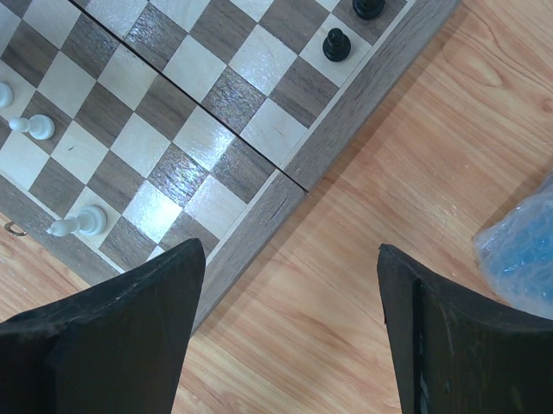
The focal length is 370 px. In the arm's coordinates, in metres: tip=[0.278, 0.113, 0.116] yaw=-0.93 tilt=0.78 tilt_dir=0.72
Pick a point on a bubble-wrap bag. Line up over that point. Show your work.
Bubble-wrap bag: pixel (543, 249)
Going straight down, the gripper lands at: (309, 216)
Error right in the image ≈ 0.127 m
Error up in the image ≈ -0.011 m
Image right, in the arm's axes = (cos(yaw), sin(yaw)) = (cos(-0.93), sin(-0.93)) = (0.598, -0.802)
Image up, in the arm's axes = (-sin(yaw), cos(yaw)) = (0.802, 0.598)
Move = error right · image right + error up · image up = 0.127 · (0.598, -0.802) + (-0.011) · (0.802, 0.598) = (0.067, -0.108) m
Target = tip + move = (0.278, 0.113) + (0.067, -0.108) = (0.345, 0.005) m
Distance to move = √(0.067² + (-0.108)²) = 0.127 m
Lined up already (within 0.02 m)? 0.127 ≥ 0.02, so no
